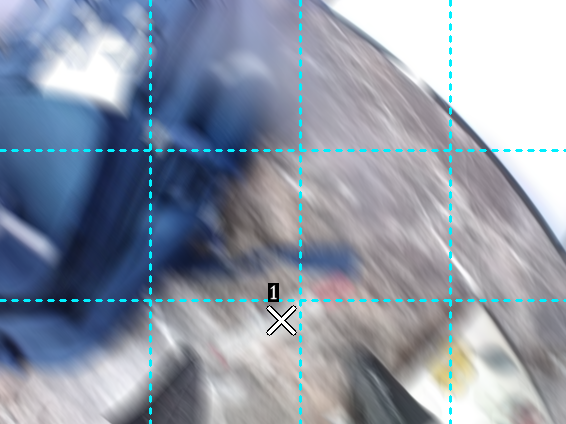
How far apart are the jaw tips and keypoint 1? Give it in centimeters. 13.7 cm
